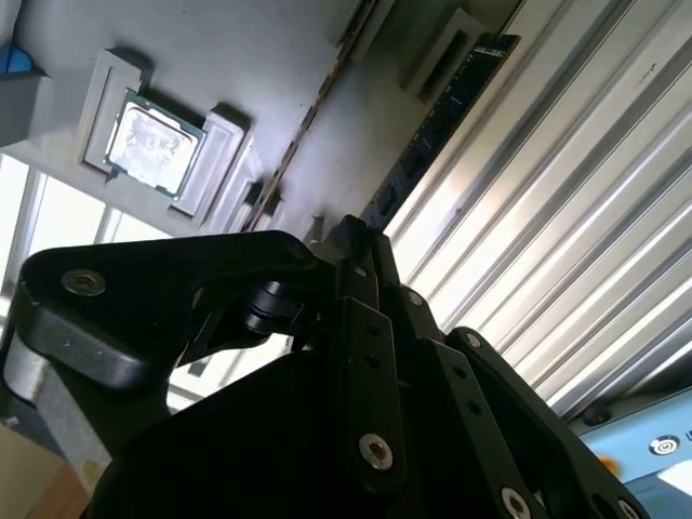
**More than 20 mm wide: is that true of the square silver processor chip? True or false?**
true

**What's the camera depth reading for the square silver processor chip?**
189 mm, roughly.

